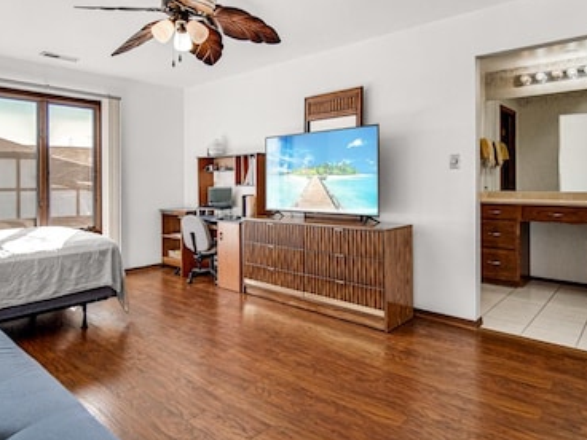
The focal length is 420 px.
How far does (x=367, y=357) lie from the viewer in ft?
9.95

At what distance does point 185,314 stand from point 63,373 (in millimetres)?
1262

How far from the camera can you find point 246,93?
5.09 m

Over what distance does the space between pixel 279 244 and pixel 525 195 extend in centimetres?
298

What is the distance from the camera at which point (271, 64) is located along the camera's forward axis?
4755 millimetres

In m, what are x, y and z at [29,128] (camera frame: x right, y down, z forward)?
(-3.09, -1.08, 4.59)

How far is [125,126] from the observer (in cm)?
534

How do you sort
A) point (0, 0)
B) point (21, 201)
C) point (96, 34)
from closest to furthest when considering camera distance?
point (0, 0)
point (96, 34)
point (21, 201)

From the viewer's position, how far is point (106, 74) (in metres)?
4.99

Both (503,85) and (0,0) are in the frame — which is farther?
(503,85)

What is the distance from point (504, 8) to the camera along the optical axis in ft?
10.6

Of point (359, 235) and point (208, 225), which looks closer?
point (359, 235)

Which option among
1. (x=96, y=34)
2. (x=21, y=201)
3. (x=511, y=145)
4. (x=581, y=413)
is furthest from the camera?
(x=511, y=145)

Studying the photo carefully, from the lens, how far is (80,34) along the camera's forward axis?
3.59 metres

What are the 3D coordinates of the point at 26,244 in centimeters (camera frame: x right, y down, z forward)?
(-218, 19, 328)

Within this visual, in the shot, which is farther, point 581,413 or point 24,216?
point 24,216

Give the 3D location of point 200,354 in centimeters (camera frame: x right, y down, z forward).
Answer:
(-67, 94, 301)

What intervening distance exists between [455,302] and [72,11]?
3.95m

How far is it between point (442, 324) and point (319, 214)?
1468 mm

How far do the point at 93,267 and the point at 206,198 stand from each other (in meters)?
2.38

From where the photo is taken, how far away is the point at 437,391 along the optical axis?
2.59 meters

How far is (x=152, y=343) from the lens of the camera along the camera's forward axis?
125 inches

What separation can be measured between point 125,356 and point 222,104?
3.54m
